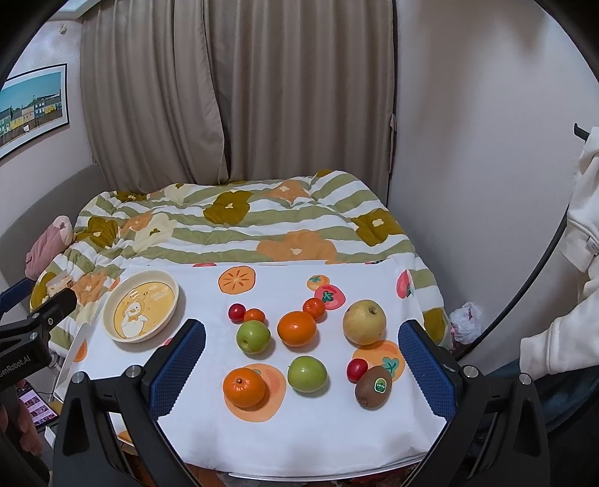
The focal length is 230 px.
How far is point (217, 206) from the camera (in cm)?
108.0
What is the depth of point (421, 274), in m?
0.665
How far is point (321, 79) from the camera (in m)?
1.026
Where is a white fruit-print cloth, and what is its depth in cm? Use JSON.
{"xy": [310, 423], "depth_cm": 25.1}
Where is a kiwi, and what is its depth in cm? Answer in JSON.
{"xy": [373, 386], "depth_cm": 25.5}
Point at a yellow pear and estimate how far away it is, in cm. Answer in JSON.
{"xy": [364, 321], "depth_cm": 32.3}
